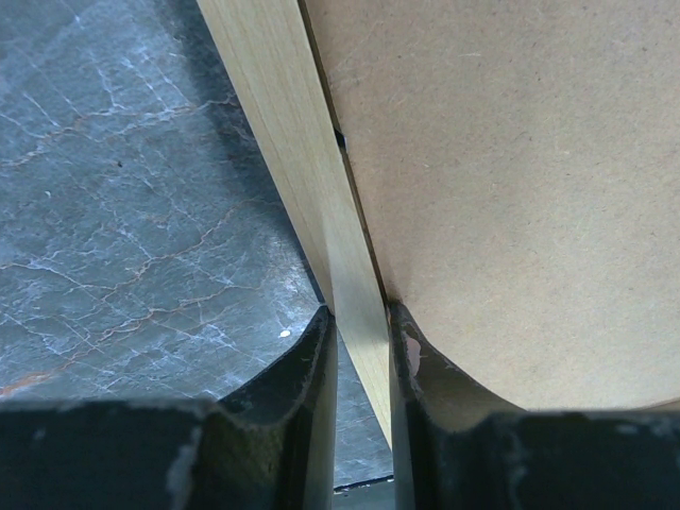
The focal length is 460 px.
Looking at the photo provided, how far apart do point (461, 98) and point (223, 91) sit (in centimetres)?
5.1

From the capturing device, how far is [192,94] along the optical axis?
0.322ft

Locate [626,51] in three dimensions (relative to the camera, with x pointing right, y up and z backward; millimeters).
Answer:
(63, 45, -96)

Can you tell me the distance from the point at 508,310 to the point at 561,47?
9.1cm

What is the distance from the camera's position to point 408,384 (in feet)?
0.270

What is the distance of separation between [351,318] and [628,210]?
0.087m

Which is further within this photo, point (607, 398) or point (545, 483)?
point (607, 398)

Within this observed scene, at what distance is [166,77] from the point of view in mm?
95

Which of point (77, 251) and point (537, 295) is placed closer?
point (77, 251)

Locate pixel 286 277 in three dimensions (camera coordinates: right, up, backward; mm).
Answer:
(-16, -7, -141)

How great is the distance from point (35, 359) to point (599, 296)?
0.630 feet

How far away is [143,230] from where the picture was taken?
0.122 metres

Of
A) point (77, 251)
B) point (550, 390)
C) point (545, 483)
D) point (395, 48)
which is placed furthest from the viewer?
point (550, 390)

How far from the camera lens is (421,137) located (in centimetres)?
10.5

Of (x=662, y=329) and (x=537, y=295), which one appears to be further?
(x=662, y=329)

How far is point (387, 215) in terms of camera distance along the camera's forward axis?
0.121m

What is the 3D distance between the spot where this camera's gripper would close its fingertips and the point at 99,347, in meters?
0.087

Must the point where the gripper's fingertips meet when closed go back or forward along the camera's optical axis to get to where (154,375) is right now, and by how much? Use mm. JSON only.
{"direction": "forward", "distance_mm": 19}

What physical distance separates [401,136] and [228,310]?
80mm

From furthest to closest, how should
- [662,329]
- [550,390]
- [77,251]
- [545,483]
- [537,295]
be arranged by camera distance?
1. [550,390]
2. [662,329]
3. [537,295]
4. [77,251]
5. [545,483]

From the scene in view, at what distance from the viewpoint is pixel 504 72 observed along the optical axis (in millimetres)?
96

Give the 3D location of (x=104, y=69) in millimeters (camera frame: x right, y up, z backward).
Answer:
(-46, 37, -93)

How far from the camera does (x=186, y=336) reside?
0.155 meters

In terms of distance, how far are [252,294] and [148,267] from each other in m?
0.031

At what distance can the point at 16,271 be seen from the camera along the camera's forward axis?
0.127 m

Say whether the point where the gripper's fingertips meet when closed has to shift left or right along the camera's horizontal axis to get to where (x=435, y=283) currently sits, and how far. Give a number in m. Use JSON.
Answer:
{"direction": "right", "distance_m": 0.022}

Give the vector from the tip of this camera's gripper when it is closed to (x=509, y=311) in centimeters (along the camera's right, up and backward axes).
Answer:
(5.2, -0.1, -0.8)
